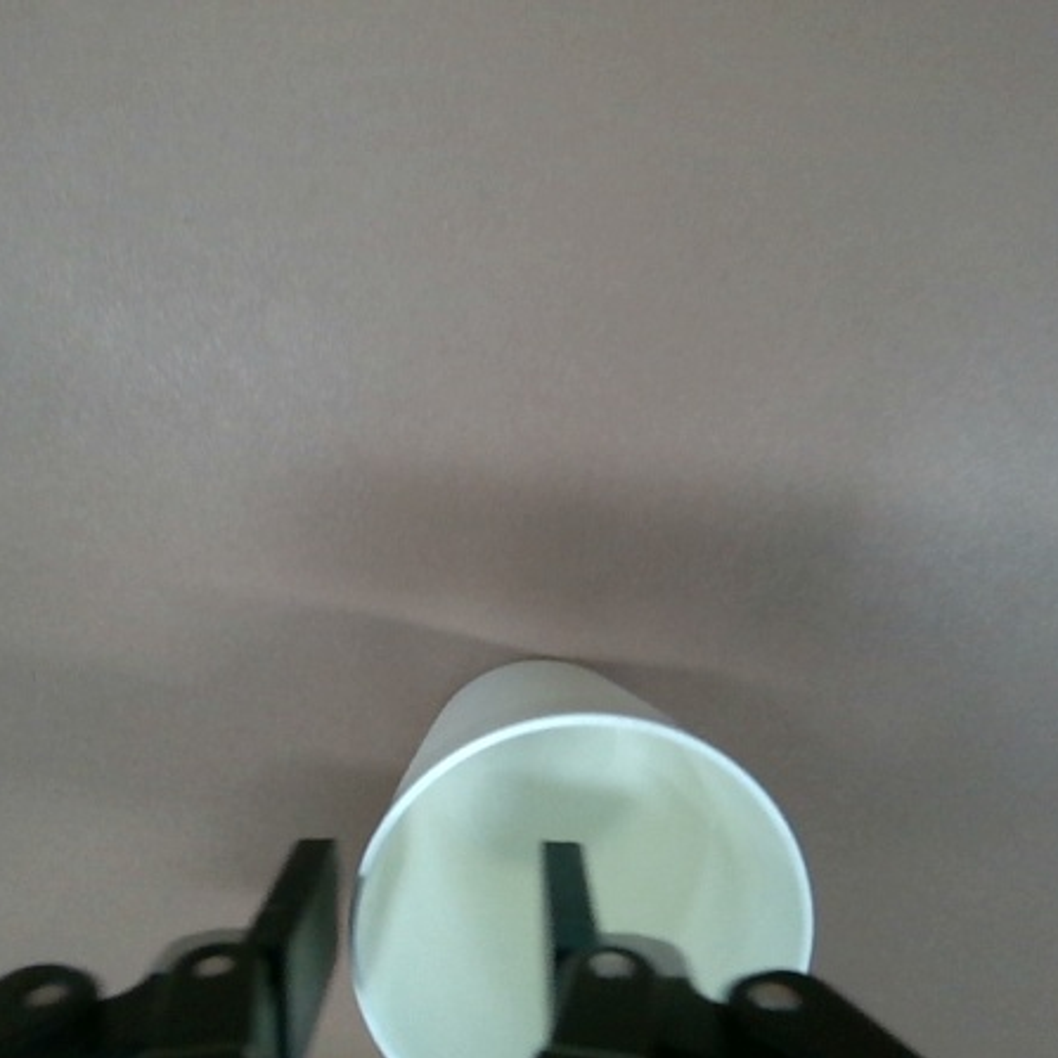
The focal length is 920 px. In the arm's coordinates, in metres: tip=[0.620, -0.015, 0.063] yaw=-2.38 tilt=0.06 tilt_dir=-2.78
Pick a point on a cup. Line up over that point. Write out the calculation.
Cup: pixel (540, 751)
Spot straight below the gripper: (437, 819)
Error right in the picture ≈ 0.026 m
Error up in the picture ≈ 0.013 m
Picture right, in the arm's axes = (cos(yaw), sin(yaw)) = (cos(-2.38), sin(-2.38)) = (-0.724, -0.690)
Picture up, in the arm's axes = (-sin(yaw), cos(yaw)) = (0.690, -0.724)
Move = error right × picture right + error up × picture up = 0.026 × (-0.724, -0.690) + 0.013 × (0.690, -0.724) = (-0.010, -0.027) m
Target = tip + move = (0.620, -0.015) + (-0.010, -0.027) = (0.610, -0.042) m
Length of the move = √((-0.010)² + (-0.027)²) = 0.029 m
Lined up to begin with (within 0.02 m)? 0.029 ≥ 0.02, so no
